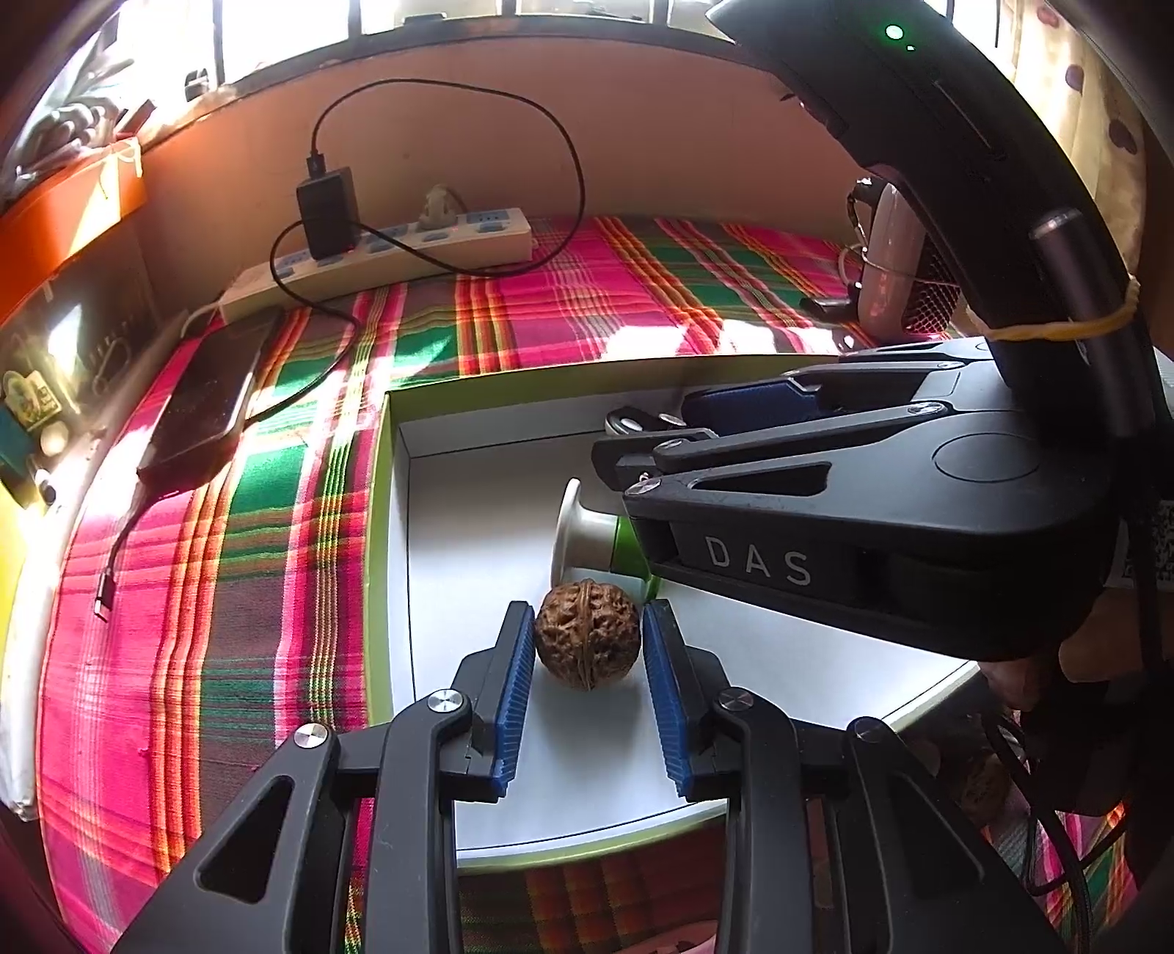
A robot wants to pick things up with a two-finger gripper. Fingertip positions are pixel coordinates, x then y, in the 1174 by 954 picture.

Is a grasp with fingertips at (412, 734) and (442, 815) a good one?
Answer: No

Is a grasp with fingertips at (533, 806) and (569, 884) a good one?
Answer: Yes

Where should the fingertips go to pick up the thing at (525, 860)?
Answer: [[577, 792], [599, 885]]

